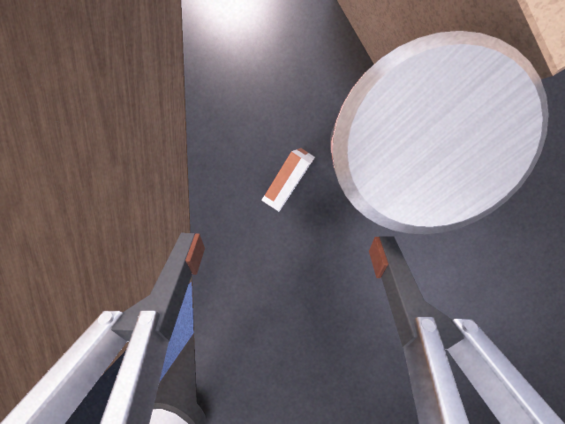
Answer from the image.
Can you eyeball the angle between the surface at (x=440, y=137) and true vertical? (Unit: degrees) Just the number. 90
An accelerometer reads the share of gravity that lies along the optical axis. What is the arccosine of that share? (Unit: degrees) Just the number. 20
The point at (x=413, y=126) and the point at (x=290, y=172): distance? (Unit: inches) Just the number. 4
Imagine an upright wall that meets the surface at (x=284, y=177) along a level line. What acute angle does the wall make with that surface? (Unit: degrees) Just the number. 90
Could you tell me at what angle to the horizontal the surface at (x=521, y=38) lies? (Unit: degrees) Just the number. 90
